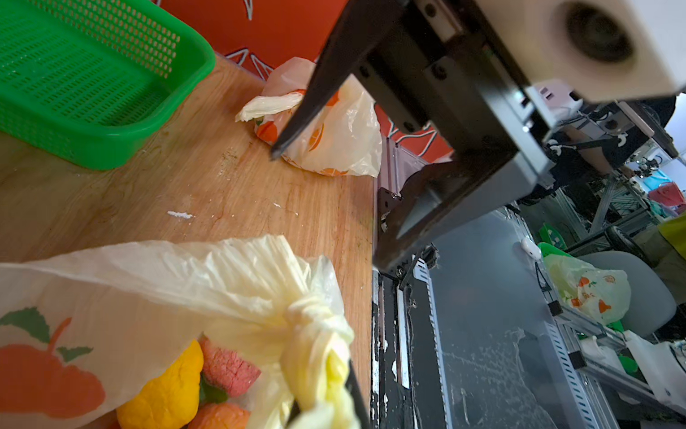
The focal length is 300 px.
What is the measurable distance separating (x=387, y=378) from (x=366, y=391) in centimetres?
4.0

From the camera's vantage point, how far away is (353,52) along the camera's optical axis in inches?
4.88

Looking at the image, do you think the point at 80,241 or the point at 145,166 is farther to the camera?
the point at 145,166

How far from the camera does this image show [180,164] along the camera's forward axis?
41.4cm

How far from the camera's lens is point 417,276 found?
21.87 inches

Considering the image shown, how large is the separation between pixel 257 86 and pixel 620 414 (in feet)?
3.535

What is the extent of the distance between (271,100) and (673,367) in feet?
3.342

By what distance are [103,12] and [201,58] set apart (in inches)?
6.14

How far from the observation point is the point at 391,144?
2.590 feet

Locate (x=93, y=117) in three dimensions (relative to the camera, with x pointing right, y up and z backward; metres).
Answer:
(-0.328, 0.119, -0.374)

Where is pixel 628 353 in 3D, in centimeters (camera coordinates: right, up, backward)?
(68.7, -31.2, -78.3)

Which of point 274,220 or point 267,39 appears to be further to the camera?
point 267,39

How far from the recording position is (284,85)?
1.547ft

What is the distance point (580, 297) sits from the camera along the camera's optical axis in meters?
0.999

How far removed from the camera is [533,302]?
0.724m

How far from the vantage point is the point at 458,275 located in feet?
2.059

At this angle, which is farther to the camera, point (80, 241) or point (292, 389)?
point (80, 241)
